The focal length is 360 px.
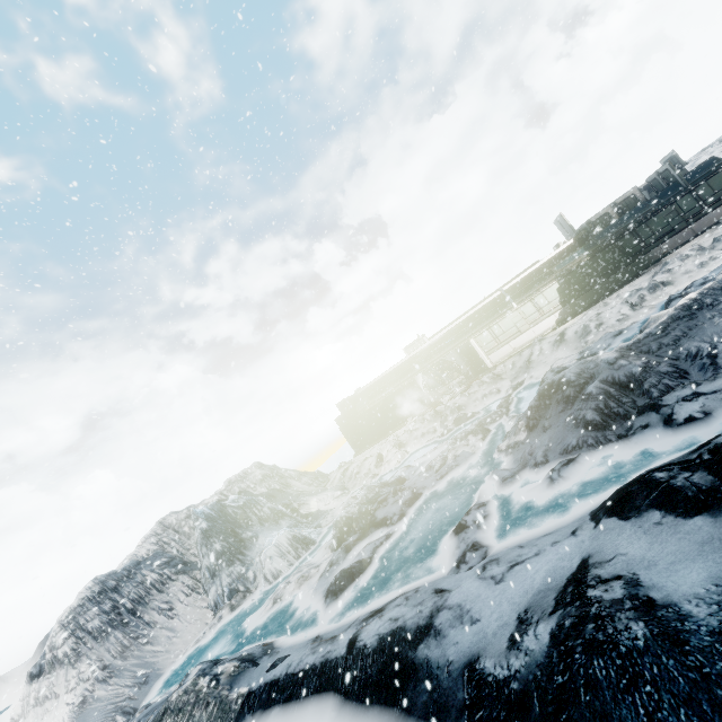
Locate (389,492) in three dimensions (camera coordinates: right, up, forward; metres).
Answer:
(1.36, -6.20, 17.03)

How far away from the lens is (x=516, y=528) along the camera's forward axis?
9.51 m

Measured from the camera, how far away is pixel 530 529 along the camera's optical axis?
8.96 metres

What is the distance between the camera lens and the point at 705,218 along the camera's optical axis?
22.3 metres

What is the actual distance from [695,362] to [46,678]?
27241 millimetres

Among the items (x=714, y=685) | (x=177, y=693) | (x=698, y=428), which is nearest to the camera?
(x=714, y=685)

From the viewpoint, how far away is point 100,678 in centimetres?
1550

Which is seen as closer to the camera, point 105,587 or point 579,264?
point 105,587

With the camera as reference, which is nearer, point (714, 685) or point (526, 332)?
point (714, 685)

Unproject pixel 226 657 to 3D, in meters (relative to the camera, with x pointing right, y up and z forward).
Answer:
(-5.03, -11.05, 13.47)

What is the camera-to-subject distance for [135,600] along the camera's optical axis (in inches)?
764

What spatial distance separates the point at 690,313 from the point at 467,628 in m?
11.3

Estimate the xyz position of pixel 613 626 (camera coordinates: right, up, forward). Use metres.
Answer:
(3.21, -3.38, 4.60)

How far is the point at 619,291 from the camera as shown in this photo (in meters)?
23.8

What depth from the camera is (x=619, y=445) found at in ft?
31.4

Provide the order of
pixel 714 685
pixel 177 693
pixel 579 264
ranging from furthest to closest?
pixel 579 264 → pixel 177 693 → pixel 714 685

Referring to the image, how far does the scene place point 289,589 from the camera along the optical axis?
15055mm

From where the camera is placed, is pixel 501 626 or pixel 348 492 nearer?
pixel 501 626

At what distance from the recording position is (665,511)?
233 inches

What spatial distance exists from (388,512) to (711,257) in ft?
69.0

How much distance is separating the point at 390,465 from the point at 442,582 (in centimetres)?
1546

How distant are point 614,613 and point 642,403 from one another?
713 centimetres

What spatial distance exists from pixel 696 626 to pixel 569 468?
6.23 m
